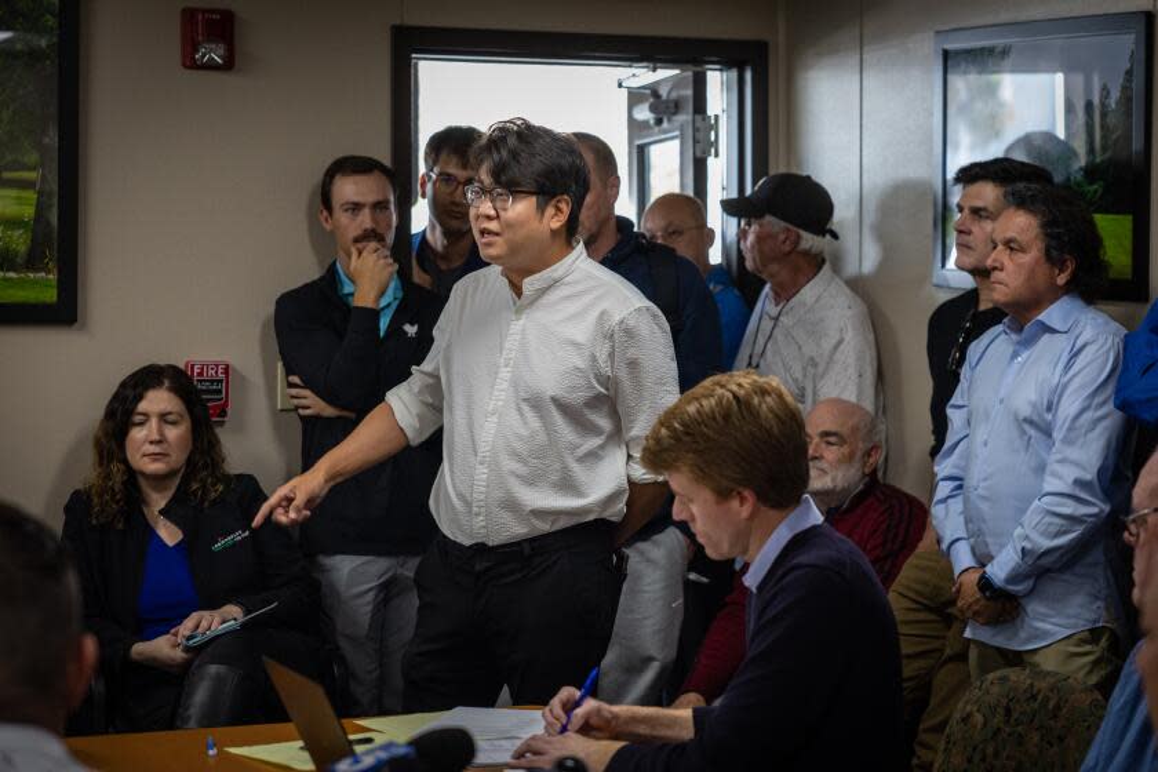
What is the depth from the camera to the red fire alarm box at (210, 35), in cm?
441.0
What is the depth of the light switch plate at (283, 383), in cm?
452.7
